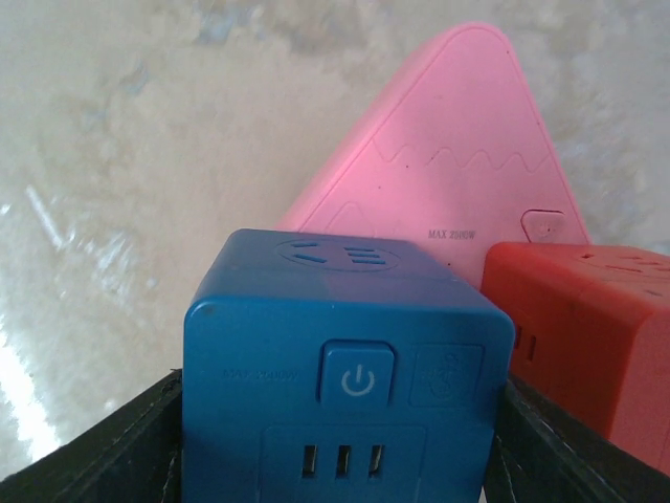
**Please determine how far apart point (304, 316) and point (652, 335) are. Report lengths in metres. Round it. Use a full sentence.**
Point (304, 316) and point (652, 335) sit about 0.07 m from each other.

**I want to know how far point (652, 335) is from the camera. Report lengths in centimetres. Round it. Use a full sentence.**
From the viewpoint of this photo, point (652, 335) is 8 cm away.

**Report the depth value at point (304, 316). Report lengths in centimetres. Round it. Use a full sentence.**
Point (304, 316) sits 7 cm from the camera.

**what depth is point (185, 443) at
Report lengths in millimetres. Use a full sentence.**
The z-distance from the camera to point (185, 443) is 72 mm.

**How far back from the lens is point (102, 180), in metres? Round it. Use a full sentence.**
Looking through the camera, point (102, 180) is about 0.16 m away.

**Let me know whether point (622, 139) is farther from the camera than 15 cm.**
yep

